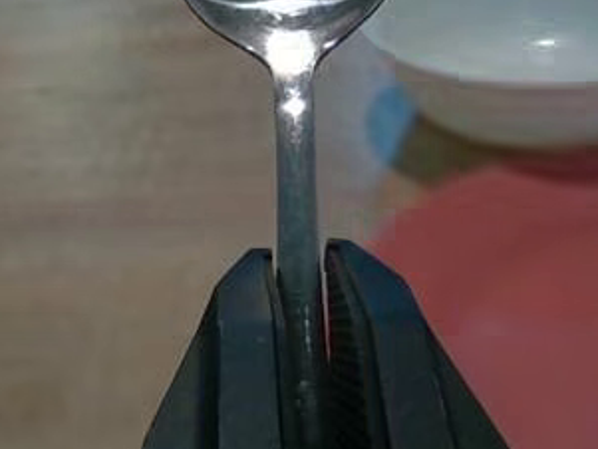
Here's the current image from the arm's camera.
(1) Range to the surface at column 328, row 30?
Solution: The camera sees the surface at column 328, row 30 at a depth of 13.1 centimeters.
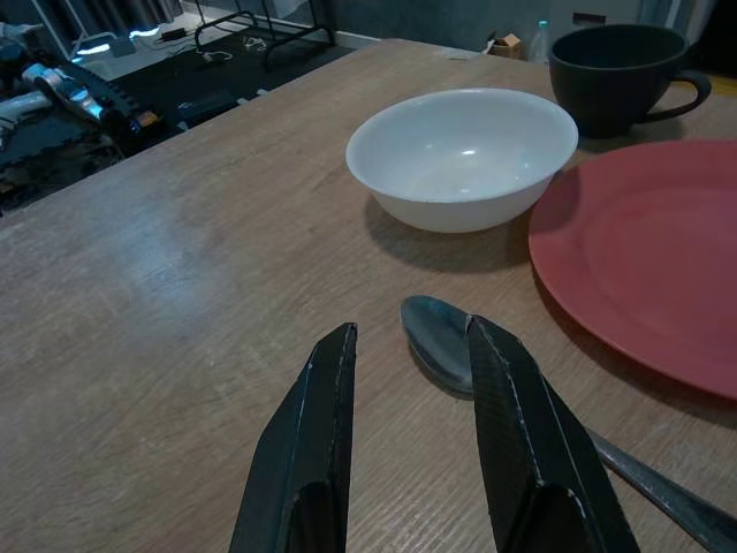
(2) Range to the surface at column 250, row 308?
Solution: The camera sees the surface at column 250, row 308 at a depth of 31.1 centimeters.
